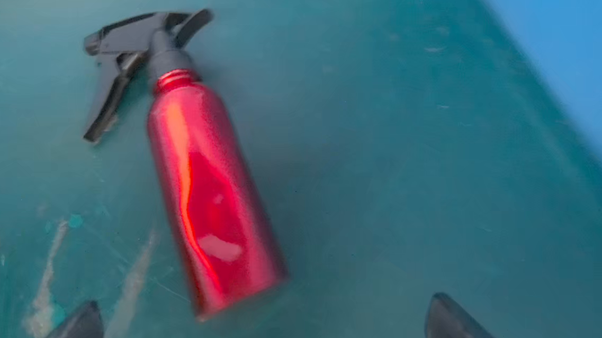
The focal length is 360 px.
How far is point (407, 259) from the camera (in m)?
0.20
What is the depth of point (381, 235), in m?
0.20
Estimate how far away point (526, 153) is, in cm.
22.7
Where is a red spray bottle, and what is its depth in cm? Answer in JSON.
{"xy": [217, 215], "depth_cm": 16.4}
